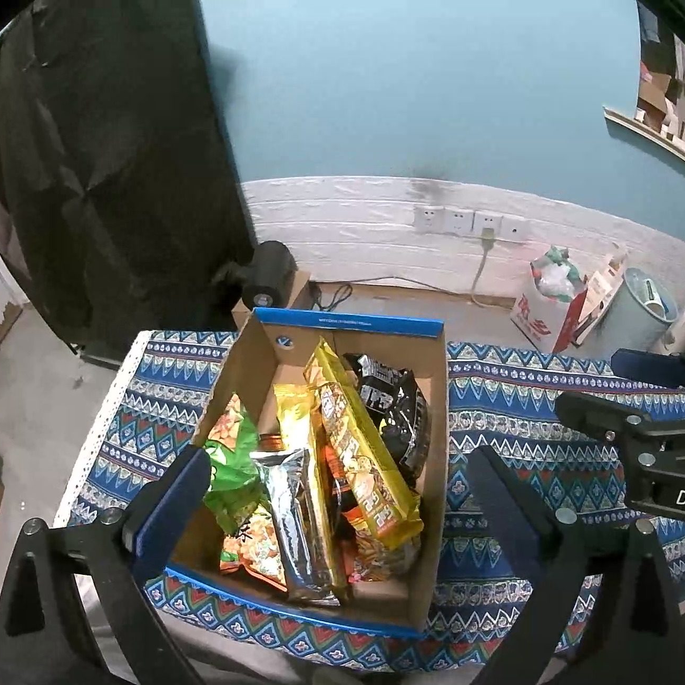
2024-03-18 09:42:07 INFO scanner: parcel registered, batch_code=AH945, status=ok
<question>Set the gripper width for the long yellow packet seen at 361,453: how wide is it?</question>
<answer>1.6 in</answer>
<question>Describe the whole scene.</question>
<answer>An open cardboard box full of colourful snack packets sits on a table covered with a blue patterned cloth. Black gripper parts reach in from the edges of the view. Behind the table are a blue and white wall with sockets, a large black sheet on the left, and some bags and a bin on the right.</answer>
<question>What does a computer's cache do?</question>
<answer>It keeps frequently used data close at hand so that it can be reached more quickly.</answer>
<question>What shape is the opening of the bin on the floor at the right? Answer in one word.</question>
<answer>Round</answer>
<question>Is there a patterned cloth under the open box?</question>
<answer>Yes, there is.</answer>
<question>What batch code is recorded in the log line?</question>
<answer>The batch code is AH945.</answer>
